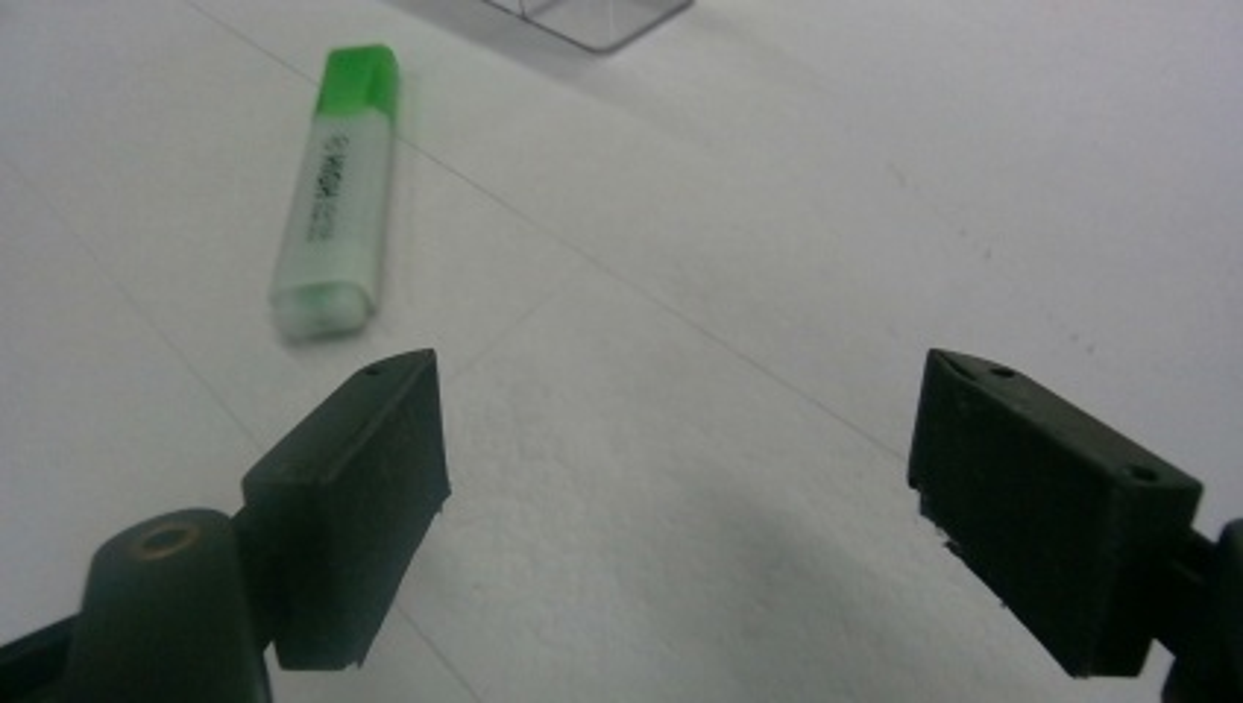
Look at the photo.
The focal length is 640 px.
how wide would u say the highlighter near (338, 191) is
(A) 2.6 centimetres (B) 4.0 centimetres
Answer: (A)
